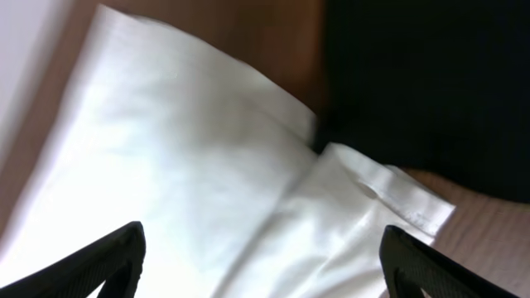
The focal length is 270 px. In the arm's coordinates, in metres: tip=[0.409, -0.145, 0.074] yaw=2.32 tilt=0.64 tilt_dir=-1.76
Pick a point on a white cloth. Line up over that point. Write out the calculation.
White cloth: pixel (177, 154)
Going straight down, the gripper lands at: (315, 211)
Error right in the image ≈ -0.110 m
Error up in the image ≈ 0.037 m
Image right, in the arm's axes = (cos(yaw), sin(yaw)) = (cos(2.32), sin(2.32)) = (-0.681, 0.732)
Image up, in the arm's axes = (-sin(yaw), cos(yaw)) = (-0.732, -0.681)
Move = error right × image right + error up × image up = -0.110 × (-0.681, 0.732) + 0.037 × (-0.732, -0.681) = (0.048, -0.106) m
Goal = tip + move = (0.409, -0.145) + (0.048, -0.106) = (0.457, -0.251) m
Length of the move = √(0.048² + (-0.106)²) = 0.116 m
Lined up already (within 0.02 m)? 0.116 ≥ 0.02, so no
